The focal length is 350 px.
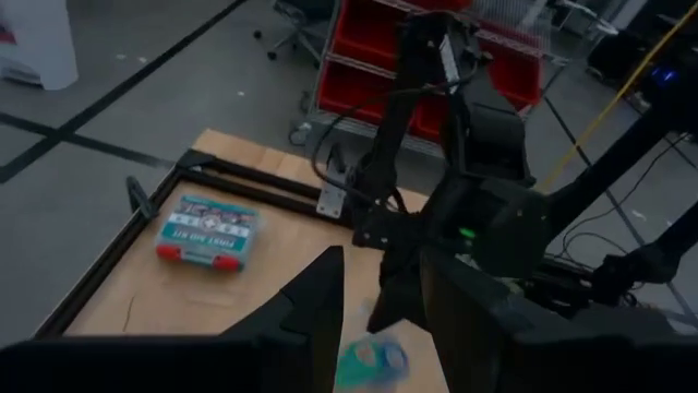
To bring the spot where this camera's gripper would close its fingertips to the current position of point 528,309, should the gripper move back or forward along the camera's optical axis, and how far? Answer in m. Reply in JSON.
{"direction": "back", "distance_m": 0.044}

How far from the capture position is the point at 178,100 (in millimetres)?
2222

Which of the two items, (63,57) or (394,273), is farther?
(63,57)

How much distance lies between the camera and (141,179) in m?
1.70

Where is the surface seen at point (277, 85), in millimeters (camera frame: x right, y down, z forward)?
(-565, -875, 2706)

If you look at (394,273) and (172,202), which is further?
(172,202)

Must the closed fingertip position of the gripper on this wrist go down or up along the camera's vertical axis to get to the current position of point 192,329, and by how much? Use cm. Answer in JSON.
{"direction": "down", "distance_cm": 17.3}

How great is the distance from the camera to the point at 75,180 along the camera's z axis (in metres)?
1.58

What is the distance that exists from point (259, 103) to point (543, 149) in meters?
2.48

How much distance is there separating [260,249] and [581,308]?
74.4cm

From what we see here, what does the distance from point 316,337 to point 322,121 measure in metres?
2.11

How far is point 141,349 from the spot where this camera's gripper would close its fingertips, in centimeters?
8.1

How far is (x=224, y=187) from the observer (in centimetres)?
71.4

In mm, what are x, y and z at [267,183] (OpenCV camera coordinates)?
(-180, -34, 761)

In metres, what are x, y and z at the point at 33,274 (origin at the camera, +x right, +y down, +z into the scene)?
(-1.138, 0.268, 1.250)

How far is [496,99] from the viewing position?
1.217 ft

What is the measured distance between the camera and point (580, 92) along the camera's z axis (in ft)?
14.84

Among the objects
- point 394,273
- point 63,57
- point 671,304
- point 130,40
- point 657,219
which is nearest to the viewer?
point 394,273

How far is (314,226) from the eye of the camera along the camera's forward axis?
729mm

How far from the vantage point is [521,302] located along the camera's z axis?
0.07m

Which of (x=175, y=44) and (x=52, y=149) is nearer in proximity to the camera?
(x=52, y=149)

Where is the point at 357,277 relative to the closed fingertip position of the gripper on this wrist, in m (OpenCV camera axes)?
(0.001, 0.129, 0.559)

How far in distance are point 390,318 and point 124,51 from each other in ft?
9.41

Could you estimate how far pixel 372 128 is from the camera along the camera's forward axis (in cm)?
211.7

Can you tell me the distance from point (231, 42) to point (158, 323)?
3032mm

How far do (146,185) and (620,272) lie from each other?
6.002 ft

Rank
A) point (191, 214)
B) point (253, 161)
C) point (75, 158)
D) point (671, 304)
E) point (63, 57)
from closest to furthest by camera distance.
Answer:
point (191, 214), point (253, 161), point (75, 158), point (63, 57), point (671, 304)
